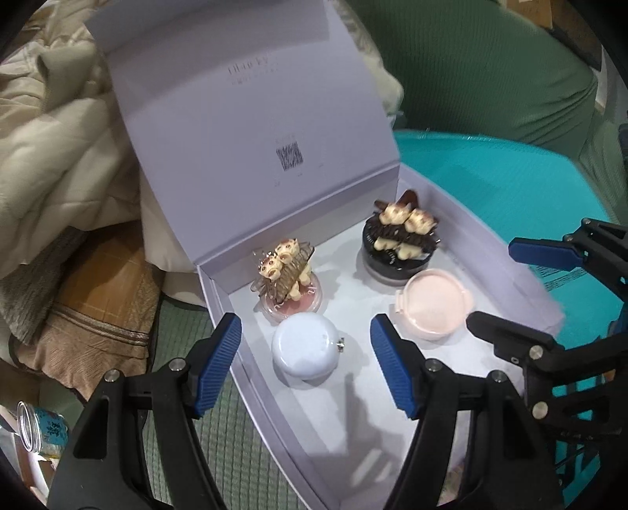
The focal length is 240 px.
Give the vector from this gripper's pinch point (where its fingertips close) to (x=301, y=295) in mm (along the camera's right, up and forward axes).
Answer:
(-4, -2, 73)

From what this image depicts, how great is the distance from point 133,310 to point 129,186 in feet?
0.399

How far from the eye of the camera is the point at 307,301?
201mm

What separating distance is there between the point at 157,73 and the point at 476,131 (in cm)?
53.7

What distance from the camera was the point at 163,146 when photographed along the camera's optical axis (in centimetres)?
14.9

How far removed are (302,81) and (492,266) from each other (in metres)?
0.231

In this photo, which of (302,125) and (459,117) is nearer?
(302,125)

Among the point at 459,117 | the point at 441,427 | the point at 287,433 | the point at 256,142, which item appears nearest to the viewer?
the point at 441,427

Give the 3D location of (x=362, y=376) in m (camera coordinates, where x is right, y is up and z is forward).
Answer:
(0.043, -0.096, 0.165)

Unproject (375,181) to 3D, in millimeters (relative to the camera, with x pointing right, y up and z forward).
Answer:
(68, 69, 223)

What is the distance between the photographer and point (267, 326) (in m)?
0.202

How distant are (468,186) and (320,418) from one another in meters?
0.326

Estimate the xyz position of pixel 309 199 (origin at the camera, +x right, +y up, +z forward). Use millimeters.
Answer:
(2, 45, 202)

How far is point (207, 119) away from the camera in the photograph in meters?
0.155

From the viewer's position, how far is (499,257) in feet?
0.513

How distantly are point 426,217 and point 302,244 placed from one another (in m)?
0.099

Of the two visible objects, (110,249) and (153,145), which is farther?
(110,249)

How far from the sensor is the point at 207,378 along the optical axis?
72mm

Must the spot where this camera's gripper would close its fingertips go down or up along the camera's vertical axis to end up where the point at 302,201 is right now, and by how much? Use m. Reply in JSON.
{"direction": "up", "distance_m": 0.078}

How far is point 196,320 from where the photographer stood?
0.725 feet

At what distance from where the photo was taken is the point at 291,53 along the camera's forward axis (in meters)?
0.156

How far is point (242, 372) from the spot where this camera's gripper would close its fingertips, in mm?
64

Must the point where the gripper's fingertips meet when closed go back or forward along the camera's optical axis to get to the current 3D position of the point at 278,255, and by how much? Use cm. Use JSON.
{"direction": "forward", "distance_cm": 5.2}

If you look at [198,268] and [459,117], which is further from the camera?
[459,117]

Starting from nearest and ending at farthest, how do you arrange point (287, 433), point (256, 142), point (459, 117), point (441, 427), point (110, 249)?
1. point (441, 427)
2. point (287, 433)
3. point (256, 142)
4. point (110, 249)
5. point (459, 117)

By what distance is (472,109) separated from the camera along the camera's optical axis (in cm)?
32.9

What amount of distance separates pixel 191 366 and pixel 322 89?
8.54 inches
